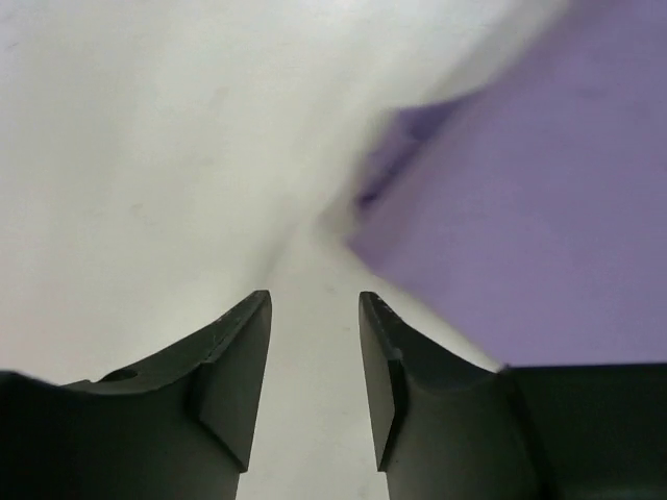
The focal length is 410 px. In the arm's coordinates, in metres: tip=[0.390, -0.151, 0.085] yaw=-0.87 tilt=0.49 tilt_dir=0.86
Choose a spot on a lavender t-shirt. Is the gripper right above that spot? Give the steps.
Lavender t-shirt: at (521, 208)
Spot straight below the gripper: (328, 234)
Offset right in the image ~ 0.097 m
Offset up in the image ~ 0.015 m
Image right, in the arm's axes = (cos(yaw), sin(yaw)) = (cos(-0.87), sin(-0.87)) = (0.645, -0.764)
Image up, in the arm's axes = (-sin(yaw), cos(yaw)) = (0.764, 0.645)
Move = offset right * image right + offset up * image up = 0.097 * (0.645, -0.764) + 0.015 * (0.764, 0.645) = (0.074, -0.064) m
Goal = tip + move = (0.390, -0.151) + (0.074, -0.064) = (0.464, -0.215) m
Distance to move = sqrt(0.074**2 + (-0.064)**2) = 0.098 m
Lined up (within 0.02 m)? 0.098 >= 0.02, so no
